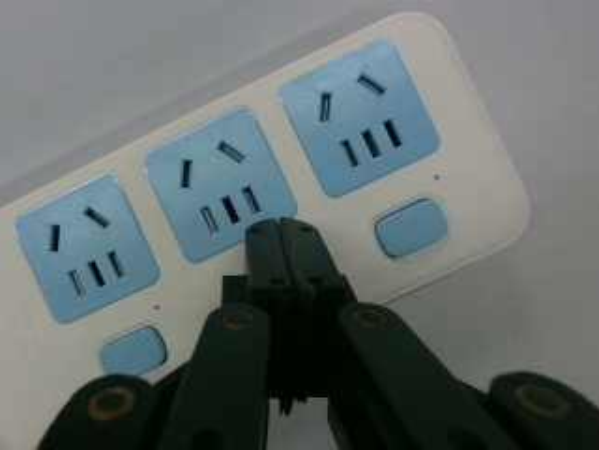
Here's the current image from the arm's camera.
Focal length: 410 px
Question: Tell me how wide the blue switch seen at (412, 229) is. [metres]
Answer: 0.012 metres.

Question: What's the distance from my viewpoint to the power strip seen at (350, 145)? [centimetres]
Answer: 11.0 centimetres.

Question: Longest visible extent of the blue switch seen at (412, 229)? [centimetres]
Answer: 1.8 centimetres.

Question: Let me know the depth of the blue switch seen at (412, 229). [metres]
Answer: 0.108 metres.

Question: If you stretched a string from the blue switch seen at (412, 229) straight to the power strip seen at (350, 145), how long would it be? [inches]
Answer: 1.1 inches.

